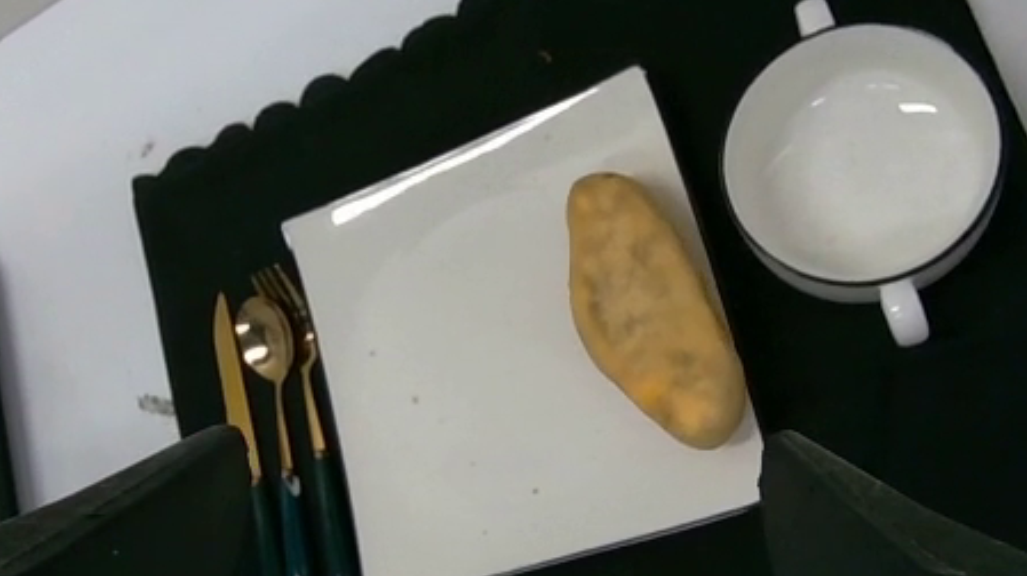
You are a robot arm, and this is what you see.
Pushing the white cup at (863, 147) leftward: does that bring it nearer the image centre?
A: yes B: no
A
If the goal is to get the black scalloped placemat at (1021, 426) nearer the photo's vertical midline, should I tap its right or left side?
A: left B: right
B
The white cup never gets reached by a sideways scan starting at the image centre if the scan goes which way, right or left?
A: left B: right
A
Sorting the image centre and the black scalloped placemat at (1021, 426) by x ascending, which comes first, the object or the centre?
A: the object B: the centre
B
